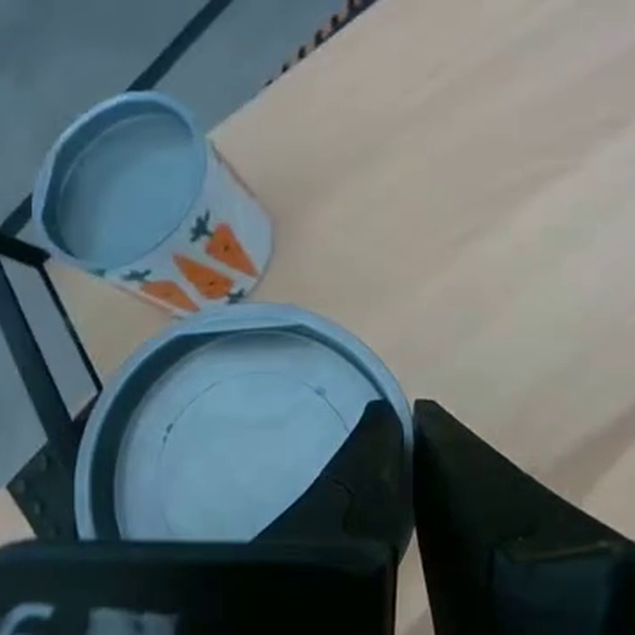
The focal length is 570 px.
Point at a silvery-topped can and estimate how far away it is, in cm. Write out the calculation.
Pixel: (149, 217)
Edges: (52, 149), (269, 252)
Apparent span = √((269 - 52)² + (252 - 149)²) = 240 px
Actual span ≈ 8.2 cm
Depth = focal length × actual span / apparent span = 570 × 8.2 / 240 = 19.5 cm
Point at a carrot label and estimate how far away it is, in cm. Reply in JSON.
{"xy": [207, 279], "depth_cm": 20.2}
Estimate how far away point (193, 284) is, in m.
0.201
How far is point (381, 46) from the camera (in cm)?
24.1
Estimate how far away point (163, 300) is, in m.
0.205
